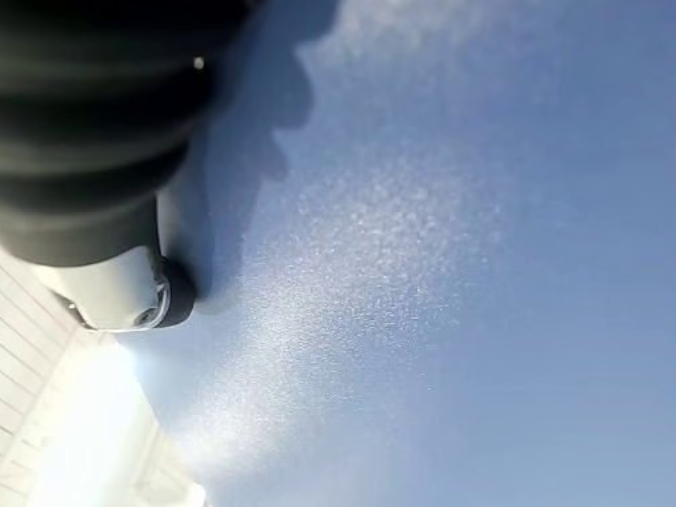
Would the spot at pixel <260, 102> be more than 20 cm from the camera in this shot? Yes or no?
no
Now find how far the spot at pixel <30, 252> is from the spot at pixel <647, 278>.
11.4 cm
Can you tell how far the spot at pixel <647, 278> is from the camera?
7.6 cm
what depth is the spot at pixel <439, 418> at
11.5 cm
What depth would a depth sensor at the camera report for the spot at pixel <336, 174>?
8.5 cm
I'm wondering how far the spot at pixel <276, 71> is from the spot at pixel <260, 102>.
0.6 cm
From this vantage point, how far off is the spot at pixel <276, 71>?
7.6 cm
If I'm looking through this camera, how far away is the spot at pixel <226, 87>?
7.8 cm
